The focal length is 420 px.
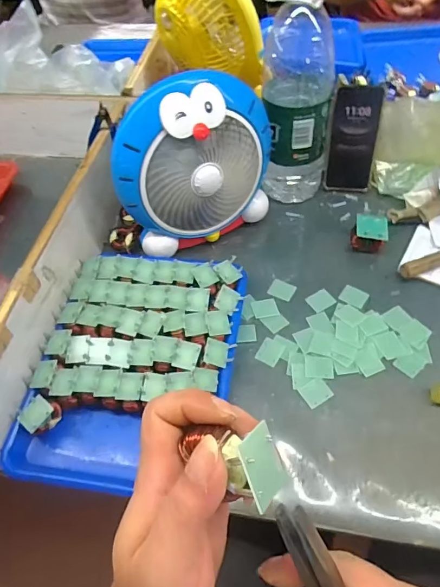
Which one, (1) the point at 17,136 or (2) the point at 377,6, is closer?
(1) the point at 17,136

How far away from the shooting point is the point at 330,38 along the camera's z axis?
1.850 ft

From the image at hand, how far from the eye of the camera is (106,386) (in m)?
0.507

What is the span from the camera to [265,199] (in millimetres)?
700

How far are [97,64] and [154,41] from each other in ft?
0.529

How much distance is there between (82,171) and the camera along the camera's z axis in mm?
632

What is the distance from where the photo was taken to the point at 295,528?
8.57 inches

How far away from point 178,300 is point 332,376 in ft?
0.745

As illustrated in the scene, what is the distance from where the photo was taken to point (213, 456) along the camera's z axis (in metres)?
0.205

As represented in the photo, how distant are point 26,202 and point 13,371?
0.423 m

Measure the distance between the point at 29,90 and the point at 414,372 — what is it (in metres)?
0.824

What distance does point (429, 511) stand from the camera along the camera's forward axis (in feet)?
1.468

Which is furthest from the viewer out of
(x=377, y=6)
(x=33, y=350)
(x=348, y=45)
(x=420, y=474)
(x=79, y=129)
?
(x=377, y=6)

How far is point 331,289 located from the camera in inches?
26.01

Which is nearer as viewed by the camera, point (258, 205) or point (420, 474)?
point (420, 474)

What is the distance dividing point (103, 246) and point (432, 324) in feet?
1.696

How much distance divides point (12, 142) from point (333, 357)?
2.537 feet

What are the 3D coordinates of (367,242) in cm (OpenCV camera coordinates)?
(22.3, -7.7, 64.3)

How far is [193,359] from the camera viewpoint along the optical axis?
1.730 feet

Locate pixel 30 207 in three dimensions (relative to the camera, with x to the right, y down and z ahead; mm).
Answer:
(-356, -161, 794)

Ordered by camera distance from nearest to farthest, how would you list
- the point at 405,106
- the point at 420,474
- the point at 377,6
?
the point at 420,474 < the point at 405,106 < the point at 377,6

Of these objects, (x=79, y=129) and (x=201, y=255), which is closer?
(x=201, y=255)

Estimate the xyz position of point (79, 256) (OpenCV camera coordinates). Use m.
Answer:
(-0.212, -0.056, 0.639)
